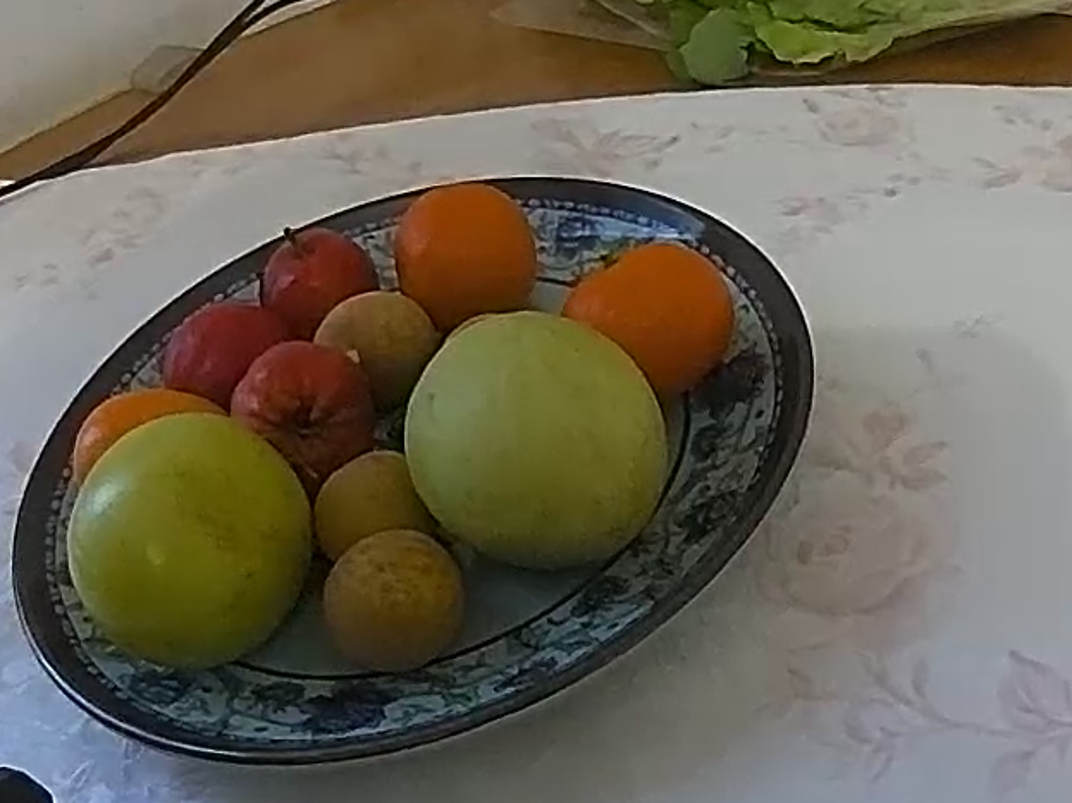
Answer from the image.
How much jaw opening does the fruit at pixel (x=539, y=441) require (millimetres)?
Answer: Close to 45 mm.
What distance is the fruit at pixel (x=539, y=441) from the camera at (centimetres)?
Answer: Depth: 17.0 cm.
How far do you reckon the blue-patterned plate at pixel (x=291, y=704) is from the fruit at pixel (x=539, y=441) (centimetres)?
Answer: Just about 6.4 cm.
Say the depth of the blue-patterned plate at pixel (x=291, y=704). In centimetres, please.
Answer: Depth: 17.8 cm.
